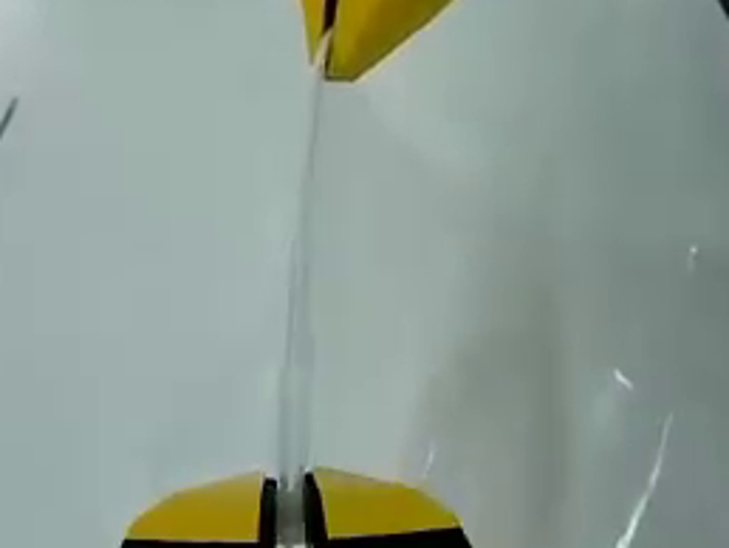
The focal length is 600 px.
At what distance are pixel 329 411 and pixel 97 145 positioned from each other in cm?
27.7

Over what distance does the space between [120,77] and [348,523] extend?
0.438 meters

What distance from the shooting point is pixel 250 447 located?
0.848 ft

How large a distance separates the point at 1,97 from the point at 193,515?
1.861 feet

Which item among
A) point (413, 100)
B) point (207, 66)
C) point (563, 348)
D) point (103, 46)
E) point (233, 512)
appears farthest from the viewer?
point (103, 46)

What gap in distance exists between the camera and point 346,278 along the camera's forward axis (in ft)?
0.930

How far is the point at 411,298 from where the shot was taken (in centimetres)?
26.9

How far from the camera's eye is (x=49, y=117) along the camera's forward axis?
1.457 feet

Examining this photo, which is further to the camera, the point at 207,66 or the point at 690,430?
the point at 207,66

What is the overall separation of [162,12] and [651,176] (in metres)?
0.414

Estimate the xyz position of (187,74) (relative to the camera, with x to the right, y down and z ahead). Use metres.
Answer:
(-0.128, -0.145, 0.402)

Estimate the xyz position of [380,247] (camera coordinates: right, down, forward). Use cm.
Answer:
(0.8, -1.3, 28.6)

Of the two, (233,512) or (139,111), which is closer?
(233,512)

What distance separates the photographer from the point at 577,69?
0.295 metres

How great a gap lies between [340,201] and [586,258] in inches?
5.04

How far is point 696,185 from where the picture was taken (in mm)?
245

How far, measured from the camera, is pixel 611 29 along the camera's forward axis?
0.298 metres

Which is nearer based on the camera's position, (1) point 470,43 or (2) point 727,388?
(2) point 727,388

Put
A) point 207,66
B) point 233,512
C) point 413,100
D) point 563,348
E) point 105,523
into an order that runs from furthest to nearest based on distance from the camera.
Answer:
point 207,66 → point 413,100 → point 105,523 → point 563,348 → point 233,512

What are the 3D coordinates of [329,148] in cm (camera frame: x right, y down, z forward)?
(-1.9, -7.0, 32.5)

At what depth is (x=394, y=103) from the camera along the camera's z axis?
32.4 cm

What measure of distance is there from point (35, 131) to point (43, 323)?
0.204 m

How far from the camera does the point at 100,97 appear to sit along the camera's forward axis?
0.428 metres
